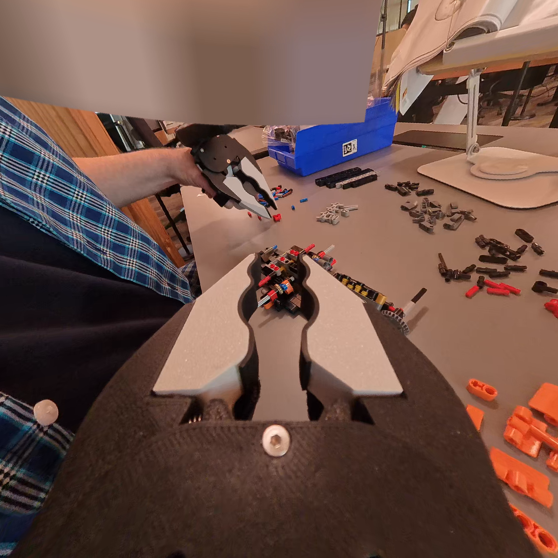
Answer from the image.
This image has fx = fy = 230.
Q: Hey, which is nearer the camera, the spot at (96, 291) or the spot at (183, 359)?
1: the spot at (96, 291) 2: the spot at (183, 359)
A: 2: the spot at (183, 359)
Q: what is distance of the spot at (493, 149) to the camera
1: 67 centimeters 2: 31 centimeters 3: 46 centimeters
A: 3: 46 centimeters
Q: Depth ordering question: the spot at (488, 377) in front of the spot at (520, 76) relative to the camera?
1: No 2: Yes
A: 2: Yes
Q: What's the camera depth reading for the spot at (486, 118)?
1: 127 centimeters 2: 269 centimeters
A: 2: 269 centimeters
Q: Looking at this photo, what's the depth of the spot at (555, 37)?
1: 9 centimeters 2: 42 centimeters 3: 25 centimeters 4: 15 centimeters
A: 3: 25 centimeters
